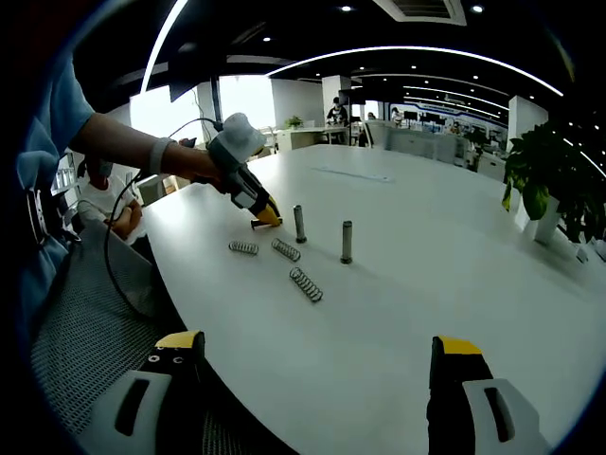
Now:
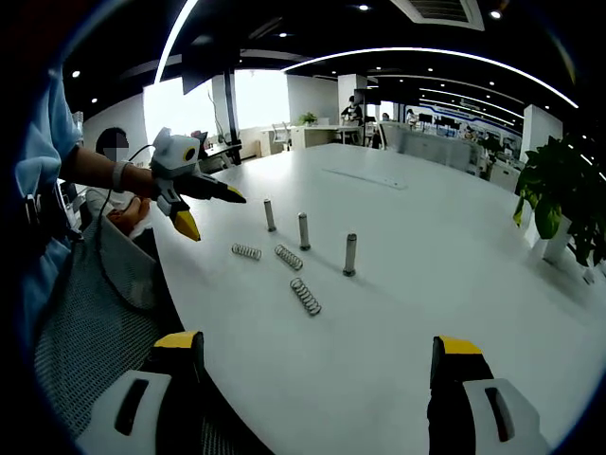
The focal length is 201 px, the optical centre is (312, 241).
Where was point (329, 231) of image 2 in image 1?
[324, 224]
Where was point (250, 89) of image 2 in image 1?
[235, 95]
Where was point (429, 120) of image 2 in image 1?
[414, 117]
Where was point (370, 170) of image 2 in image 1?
[359, 167]
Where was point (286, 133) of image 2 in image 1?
[272, 137]
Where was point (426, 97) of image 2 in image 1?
[410, 94]
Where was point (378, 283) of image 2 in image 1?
[375, 269]
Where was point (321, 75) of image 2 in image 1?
[305, 78]
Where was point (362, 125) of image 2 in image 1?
[347, 126]
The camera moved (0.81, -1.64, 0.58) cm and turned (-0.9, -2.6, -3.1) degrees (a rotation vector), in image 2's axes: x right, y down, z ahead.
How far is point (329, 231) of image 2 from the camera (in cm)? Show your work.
Match in image 1: (324, 224)
Lens distortion: small
Without the rotation = (324, 224) rotated by (0.9, 2.6, 3.1) degrees = (334, 222)
Disparity in y = 222 - 231 = -9 px, too small to triangulate
Estimated depth ≈ 34.6 cm
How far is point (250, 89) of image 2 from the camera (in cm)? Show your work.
Match in image 1: (235, 95)
Lens distortion: too large to triangulate
Estimated depth ≈ 337.9 cm
